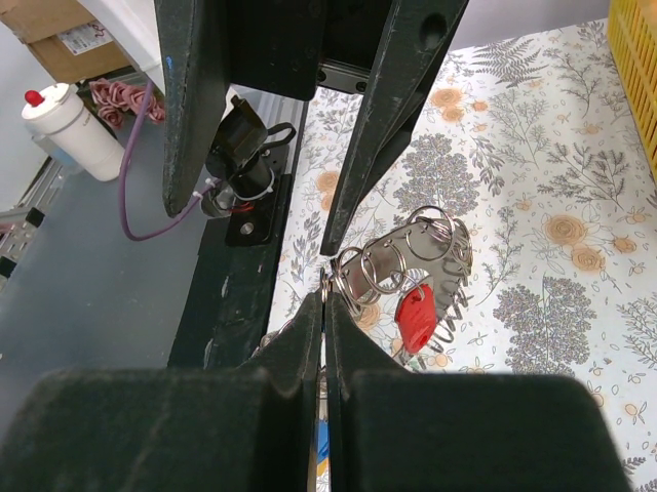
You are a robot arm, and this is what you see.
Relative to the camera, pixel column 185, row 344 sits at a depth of 50 cm.
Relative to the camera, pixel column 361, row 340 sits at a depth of 10 cm.
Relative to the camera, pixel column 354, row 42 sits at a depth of 17 cm.
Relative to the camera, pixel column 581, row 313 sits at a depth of 38 cm.
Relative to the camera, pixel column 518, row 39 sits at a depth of 63 cm.
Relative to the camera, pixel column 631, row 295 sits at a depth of 38 cm.
